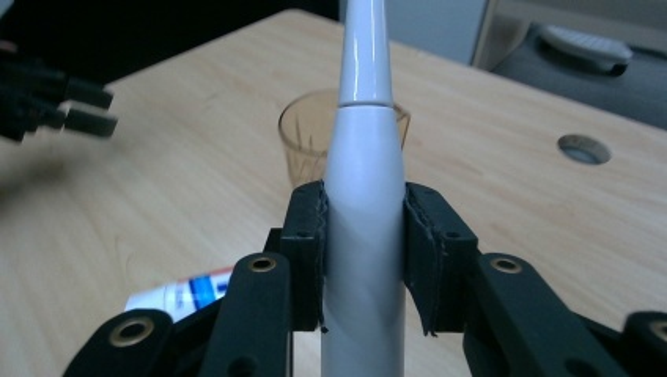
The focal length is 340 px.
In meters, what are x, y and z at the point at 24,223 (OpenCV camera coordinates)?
(-0.292, 0.034, 0.321)

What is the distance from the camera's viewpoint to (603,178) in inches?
12.99

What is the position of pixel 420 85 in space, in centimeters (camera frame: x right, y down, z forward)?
(11.8, -13.8, 45.8)

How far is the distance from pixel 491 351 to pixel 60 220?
15.18 inches

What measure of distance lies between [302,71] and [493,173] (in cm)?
29.7

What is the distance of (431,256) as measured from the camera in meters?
0.077

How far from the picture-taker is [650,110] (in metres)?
1.373

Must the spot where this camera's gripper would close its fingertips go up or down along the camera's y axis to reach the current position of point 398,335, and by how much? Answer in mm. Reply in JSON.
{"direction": "down", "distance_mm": 35}

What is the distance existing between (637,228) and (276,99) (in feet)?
1.308

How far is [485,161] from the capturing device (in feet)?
1.155

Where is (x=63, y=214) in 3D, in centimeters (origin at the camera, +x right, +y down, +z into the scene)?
(-25.9, 2.5, 32.6)

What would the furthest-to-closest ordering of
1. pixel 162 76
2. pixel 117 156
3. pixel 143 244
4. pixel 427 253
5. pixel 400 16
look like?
pixel 400 16 > pixel 162 76 > pixel 117 156 > pixel 143 244 > pixel 427 253

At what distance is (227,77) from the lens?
19.31 inches

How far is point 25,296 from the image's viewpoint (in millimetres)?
269

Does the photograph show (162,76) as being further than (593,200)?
Yes

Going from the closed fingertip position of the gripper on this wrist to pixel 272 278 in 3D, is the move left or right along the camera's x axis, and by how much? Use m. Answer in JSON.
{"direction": "left", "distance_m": 0.020}

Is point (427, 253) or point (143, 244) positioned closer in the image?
point (427, 253)

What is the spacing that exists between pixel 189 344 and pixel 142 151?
1.250ft

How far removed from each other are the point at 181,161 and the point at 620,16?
1379 mm

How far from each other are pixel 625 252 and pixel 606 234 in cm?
1.8

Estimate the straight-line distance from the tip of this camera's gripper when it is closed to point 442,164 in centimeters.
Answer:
26.3

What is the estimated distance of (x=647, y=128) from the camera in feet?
1.243

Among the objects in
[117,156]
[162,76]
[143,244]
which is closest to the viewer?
[143,244]

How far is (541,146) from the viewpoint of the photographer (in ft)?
1.193

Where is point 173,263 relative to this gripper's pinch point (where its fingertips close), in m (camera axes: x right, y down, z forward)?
(-0.142, 0.056, 0.172)

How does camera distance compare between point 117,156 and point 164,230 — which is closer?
point 164,230

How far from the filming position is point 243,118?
1.382ft
